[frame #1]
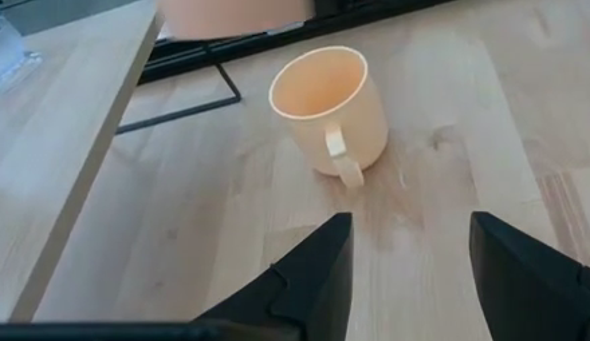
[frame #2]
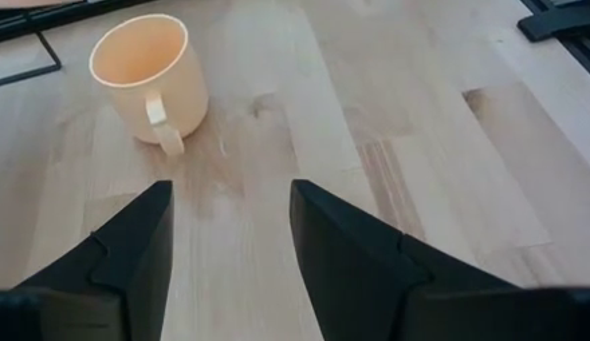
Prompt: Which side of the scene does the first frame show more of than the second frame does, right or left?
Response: Left.

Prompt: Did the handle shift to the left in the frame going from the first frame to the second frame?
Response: Yes.

